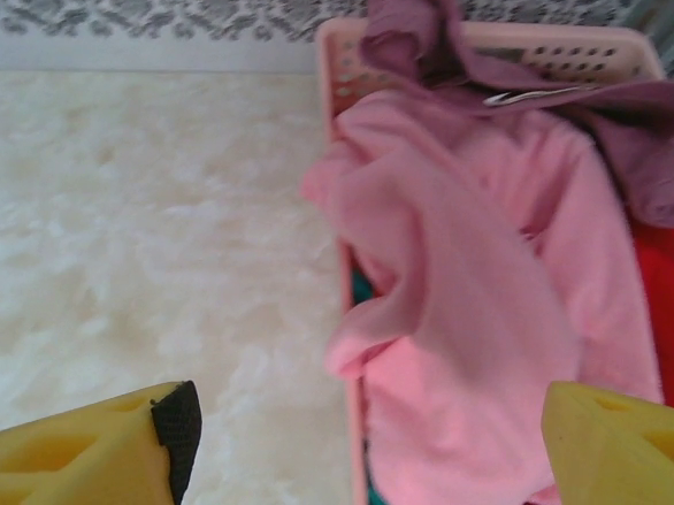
**Question:** Would a gripper entering from the right border of the photo reach the light pink t-shirt seen at (483, 275) sooner than one entering from the left border?
**Answer:** yes

**Question:** If this image were split down the middle into two tiles, which tile would lack the part of the light pink t-shirt seen at (483, 275), left or right?
**Answer:** left

